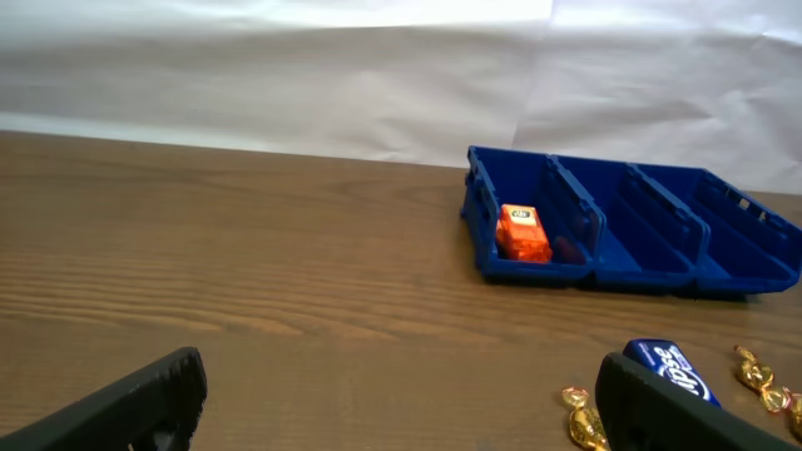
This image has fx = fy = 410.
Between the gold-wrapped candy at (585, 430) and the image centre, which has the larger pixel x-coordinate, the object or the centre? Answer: the object
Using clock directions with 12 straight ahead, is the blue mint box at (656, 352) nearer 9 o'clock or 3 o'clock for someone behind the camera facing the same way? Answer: 3 o'clock
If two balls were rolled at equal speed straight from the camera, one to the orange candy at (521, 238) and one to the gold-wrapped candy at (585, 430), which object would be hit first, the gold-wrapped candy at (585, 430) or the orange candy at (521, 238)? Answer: the gold-wrapped candy
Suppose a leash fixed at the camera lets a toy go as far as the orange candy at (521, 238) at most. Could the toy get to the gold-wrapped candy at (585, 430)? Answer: yes
